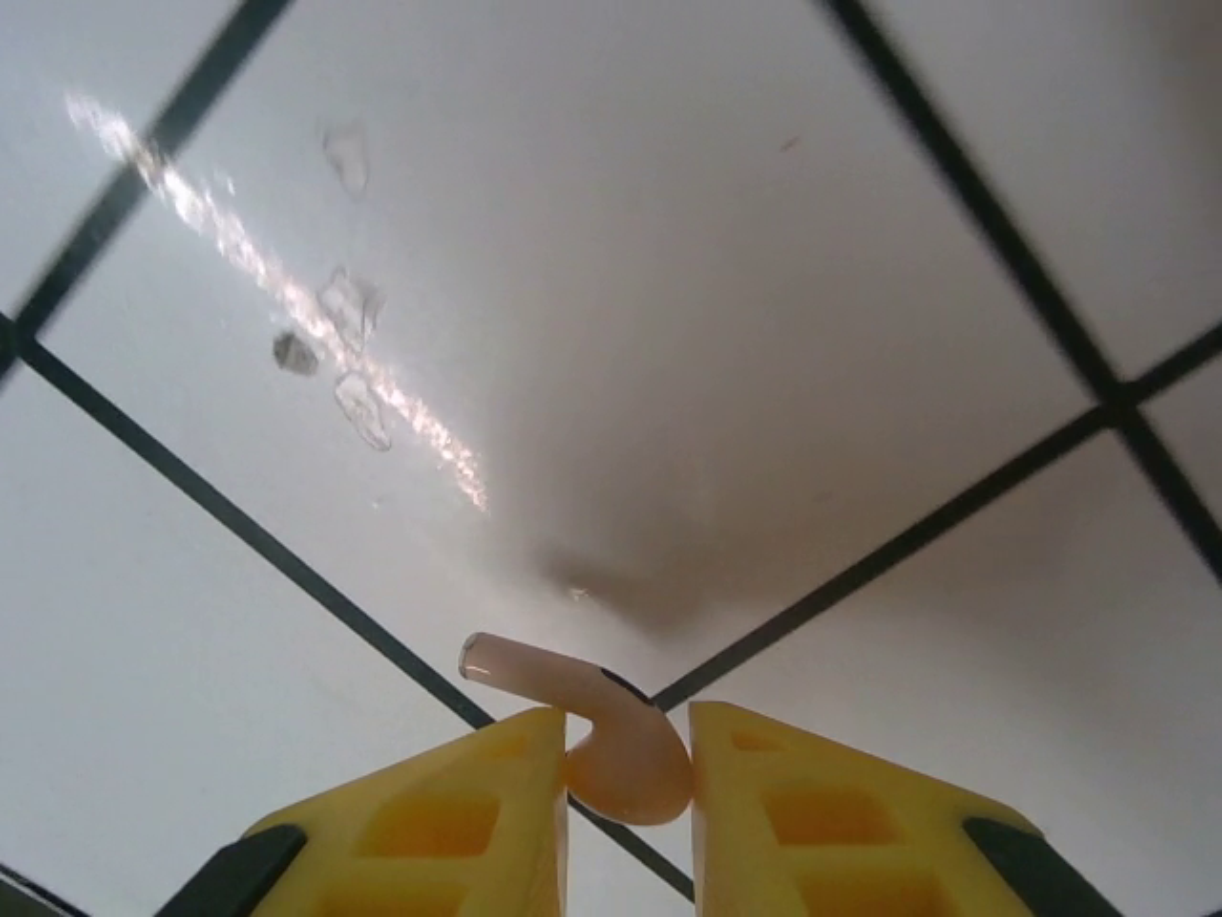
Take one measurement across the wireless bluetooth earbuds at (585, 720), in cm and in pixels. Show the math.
Actual size ≈ 3.3 cm
Opposite edges: (501, 636), (679, 814)
Apparent size = sqrt((679 - 501)^2 + (814 - 636)^2) = 252 px
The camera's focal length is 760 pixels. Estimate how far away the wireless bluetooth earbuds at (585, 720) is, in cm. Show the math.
Depth = focal length * actual size / apparent size = 760 * 3.3 / 252 = 10.0 cm
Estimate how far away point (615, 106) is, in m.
0.082
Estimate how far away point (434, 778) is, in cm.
7.1
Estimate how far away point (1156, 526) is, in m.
0.100
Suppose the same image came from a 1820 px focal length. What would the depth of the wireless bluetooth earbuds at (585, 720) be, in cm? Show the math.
Depth = focal length * actual size / apparent size = 1820 * 3.3 / 252 = 23.8 cm
